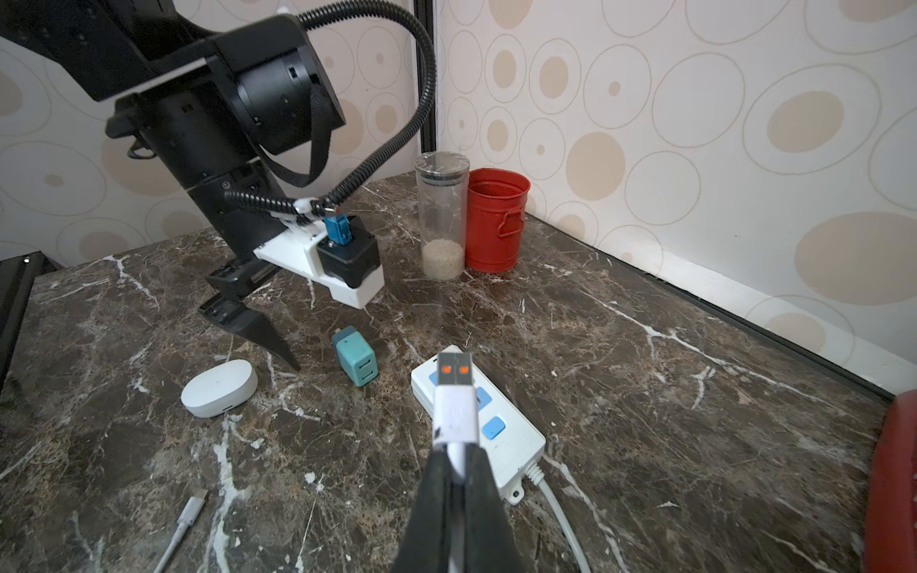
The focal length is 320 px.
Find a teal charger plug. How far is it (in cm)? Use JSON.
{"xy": [355, 353], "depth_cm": 31.8}
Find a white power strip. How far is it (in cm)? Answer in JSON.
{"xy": [511, 438], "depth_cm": 26.8}
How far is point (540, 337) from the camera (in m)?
0.395
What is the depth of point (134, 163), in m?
0.521
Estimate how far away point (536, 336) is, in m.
0.394
